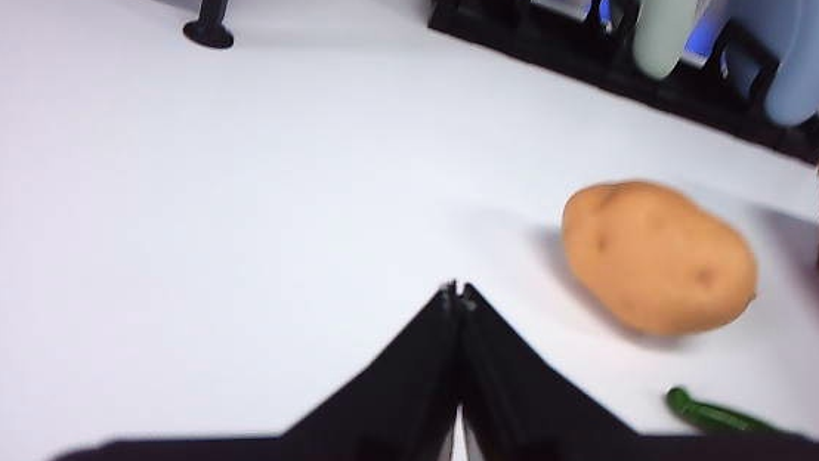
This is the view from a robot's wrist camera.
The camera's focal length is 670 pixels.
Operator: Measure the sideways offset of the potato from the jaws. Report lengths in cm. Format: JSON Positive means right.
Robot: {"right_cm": 9.0}
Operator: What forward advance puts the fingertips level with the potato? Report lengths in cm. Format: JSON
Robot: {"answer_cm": 14.4}
